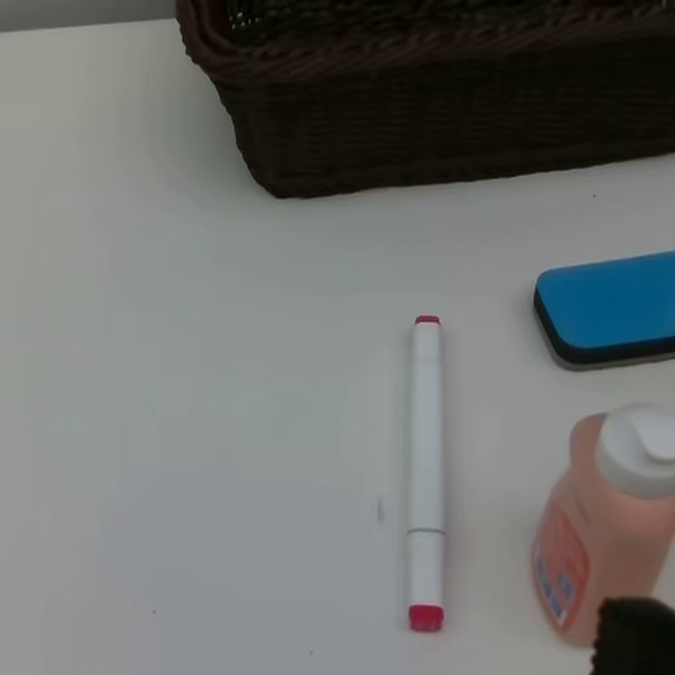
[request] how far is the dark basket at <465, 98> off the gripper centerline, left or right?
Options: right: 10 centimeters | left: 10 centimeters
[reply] right: 10 centimeters
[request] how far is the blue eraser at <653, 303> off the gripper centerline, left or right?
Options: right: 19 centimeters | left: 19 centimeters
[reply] right: 19 centimeters
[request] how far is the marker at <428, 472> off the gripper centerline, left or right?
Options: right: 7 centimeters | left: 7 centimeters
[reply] right: 7 centimeters
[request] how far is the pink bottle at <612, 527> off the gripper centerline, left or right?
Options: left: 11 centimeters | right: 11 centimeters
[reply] right: 11 centimeters
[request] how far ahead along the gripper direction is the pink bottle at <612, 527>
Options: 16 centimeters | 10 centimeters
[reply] 16 centimeters
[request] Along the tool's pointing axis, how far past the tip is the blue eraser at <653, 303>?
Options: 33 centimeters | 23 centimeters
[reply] 33 centimeters
